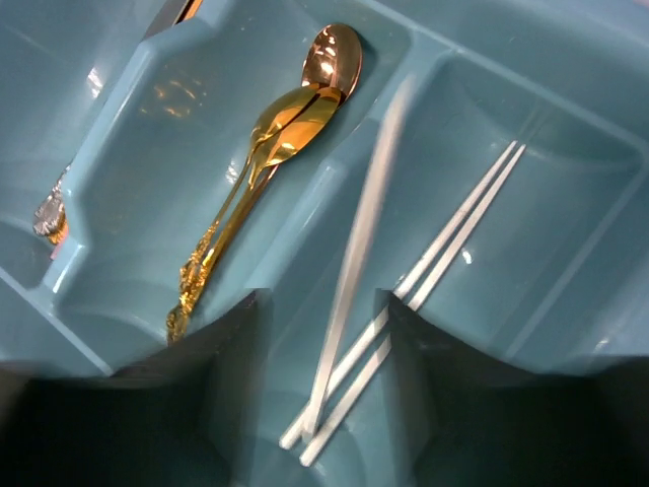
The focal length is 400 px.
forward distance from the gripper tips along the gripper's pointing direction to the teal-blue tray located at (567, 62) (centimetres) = 7.8
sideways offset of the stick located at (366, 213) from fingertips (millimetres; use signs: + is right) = 24
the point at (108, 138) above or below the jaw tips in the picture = above
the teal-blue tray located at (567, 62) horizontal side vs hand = right
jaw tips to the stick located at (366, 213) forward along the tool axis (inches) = 2.8
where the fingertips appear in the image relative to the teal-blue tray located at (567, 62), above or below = below
